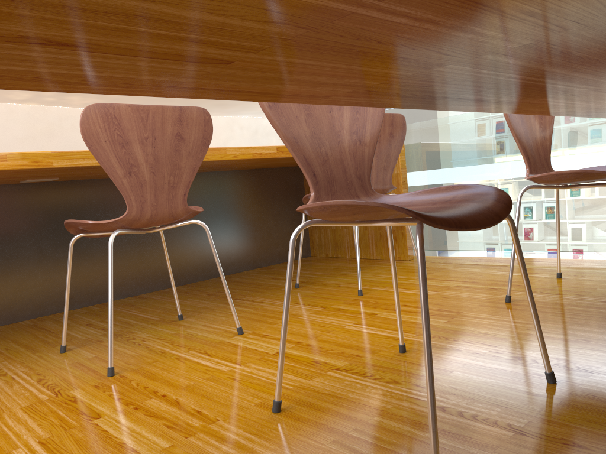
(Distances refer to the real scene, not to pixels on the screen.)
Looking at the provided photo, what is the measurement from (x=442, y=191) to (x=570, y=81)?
13.8 inches

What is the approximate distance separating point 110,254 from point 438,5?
1.17 m

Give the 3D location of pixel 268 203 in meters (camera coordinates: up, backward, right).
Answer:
(0.13, -3.01, -0.20)

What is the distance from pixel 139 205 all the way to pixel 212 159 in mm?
519

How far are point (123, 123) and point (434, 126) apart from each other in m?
1.73

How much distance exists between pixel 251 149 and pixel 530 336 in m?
1.19

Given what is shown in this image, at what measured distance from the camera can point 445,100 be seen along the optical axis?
3.00ft

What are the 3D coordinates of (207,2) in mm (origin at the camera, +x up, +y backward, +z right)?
(147, -343, -62)

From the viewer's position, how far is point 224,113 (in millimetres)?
12453

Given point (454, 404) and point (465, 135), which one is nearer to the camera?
point (454, 404)

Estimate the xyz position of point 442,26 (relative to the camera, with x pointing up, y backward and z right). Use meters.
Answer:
(0.17, -0.45, 0.12)

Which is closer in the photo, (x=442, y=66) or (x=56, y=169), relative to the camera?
(x=442, y=66)

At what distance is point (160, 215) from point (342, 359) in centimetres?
64

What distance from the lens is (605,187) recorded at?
2.17 meters

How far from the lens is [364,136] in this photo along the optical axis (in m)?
1.17

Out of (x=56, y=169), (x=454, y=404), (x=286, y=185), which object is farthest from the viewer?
(x=286, y=185)

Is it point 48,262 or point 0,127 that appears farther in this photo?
point 0,127

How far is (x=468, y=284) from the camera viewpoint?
2.00m

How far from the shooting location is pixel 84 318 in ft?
6.80

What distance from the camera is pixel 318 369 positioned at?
1.23 meters

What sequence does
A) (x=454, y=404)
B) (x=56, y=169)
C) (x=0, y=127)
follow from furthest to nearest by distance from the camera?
1. (x=0, y=127)
2. (x=56, y=169)
3. (x=454, y=404)

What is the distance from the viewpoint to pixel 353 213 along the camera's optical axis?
864mm

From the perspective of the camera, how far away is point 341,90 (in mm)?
715
